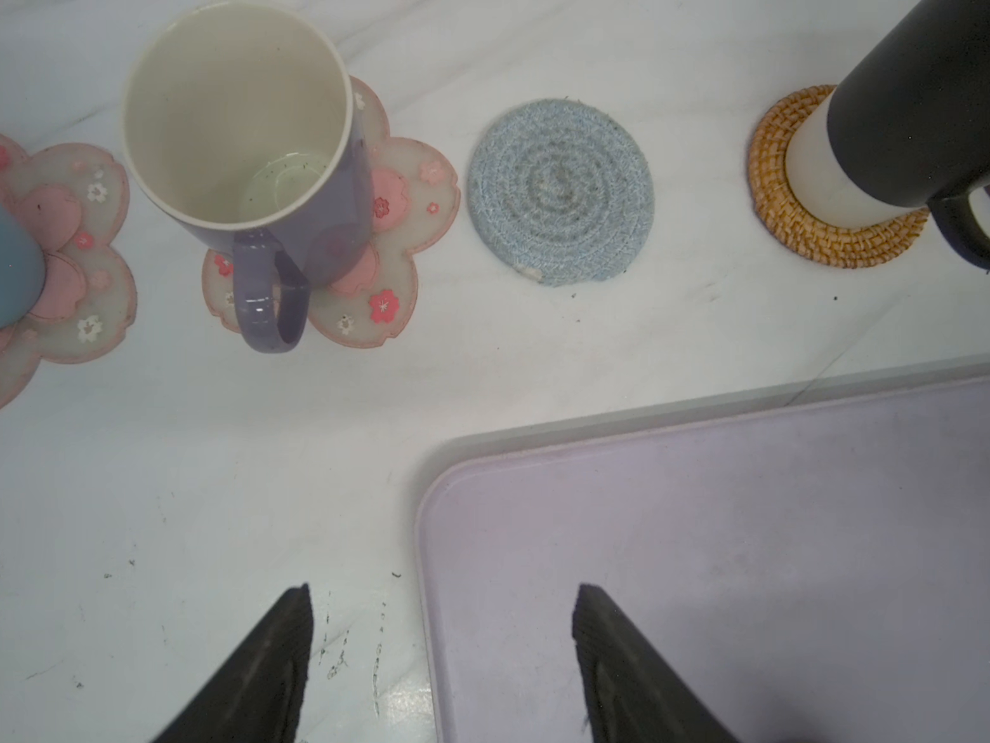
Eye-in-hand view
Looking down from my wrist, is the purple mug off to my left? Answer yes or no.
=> Yes
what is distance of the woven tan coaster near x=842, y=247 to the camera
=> Depth: 0.246 m.
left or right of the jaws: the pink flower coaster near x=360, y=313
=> Left.
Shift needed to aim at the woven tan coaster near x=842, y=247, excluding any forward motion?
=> Move 0.228 m to the right and 0.036 m up to align with the woven tan coaster near x=842, y=247.
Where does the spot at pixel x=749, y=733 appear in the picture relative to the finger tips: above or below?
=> In the picture, the spot at pixel x=749, y=733 is below the finger tips.
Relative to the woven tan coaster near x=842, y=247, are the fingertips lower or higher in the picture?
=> In the picture, the fingertips appear lower than the woven tan coaster near x=842, y=247.
